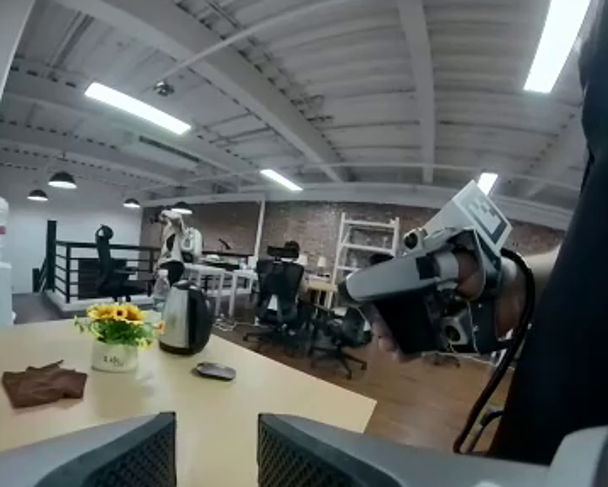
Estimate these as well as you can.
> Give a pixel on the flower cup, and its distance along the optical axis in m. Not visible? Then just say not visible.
<116, 335>, 0.46 m
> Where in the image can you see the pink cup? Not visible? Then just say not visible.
not visible
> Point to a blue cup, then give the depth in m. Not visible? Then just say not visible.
not visible
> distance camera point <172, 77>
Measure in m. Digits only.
2.40
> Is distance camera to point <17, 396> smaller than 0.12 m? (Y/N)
N.
